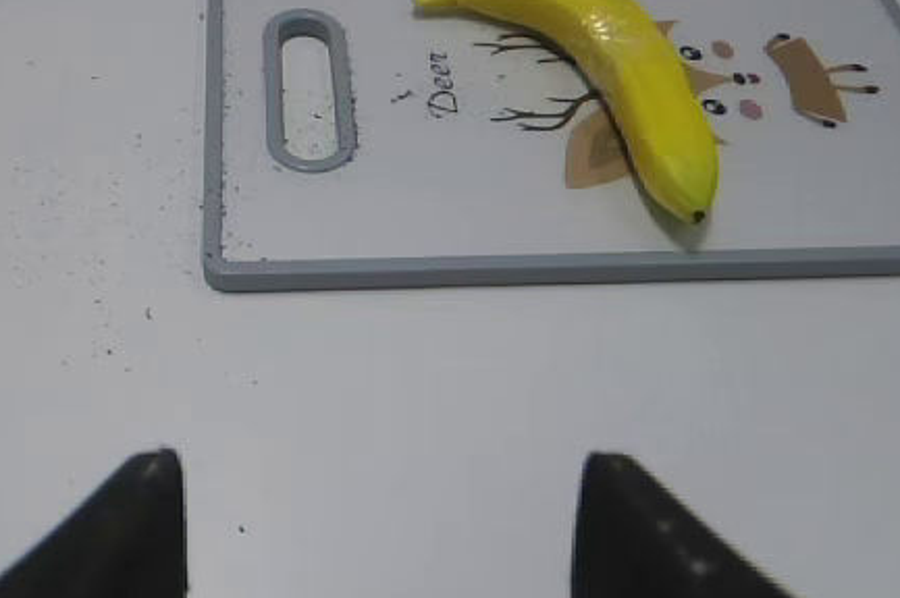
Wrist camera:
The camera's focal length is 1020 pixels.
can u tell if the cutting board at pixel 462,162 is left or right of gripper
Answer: right
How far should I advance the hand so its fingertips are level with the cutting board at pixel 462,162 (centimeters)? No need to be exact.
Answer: approx. 34 centimetres
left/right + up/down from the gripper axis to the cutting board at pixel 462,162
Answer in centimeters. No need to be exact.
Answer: 4 centimetres right, 5 centimetres down
